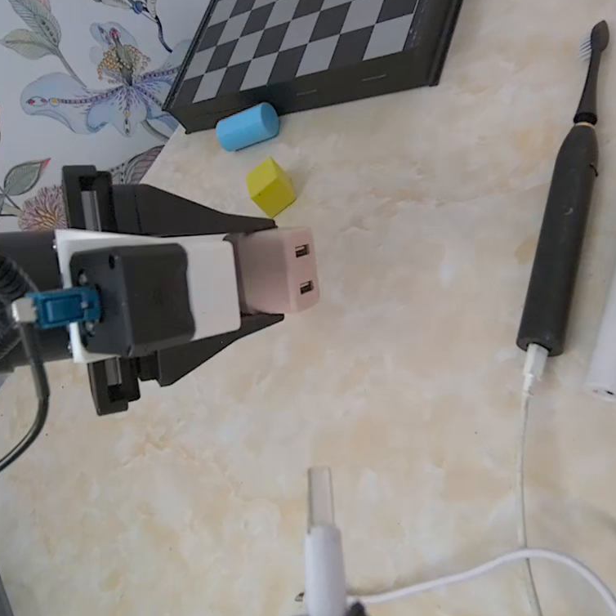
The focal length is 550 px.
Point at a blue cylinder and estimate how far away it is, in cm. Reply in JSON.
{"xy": [243, 129], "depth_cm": 52.2}
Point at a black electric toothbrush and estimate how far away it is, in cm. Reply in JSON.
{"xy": [559, 248], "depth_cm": 30.5}
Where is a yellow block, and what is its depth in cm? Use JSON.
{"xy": [270, 187], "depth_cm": 46.1}
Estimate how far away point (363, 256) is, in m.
0.41
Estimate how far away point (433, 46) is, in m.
0.44
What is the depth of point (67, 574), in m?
0.45
